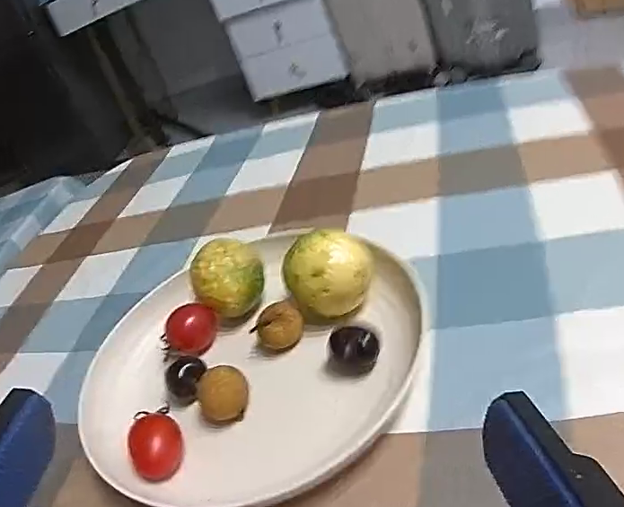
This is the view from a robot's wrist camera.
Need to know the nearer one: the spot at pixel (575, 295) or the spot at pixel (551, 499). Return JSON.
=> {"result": "spot at pixel (551, 499)"}
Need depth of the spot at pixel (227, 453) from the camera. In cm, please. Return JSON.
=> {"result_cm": 26.1}
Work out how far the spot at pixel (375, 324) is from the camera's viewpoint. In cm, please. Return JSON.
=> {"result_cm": 30.3}
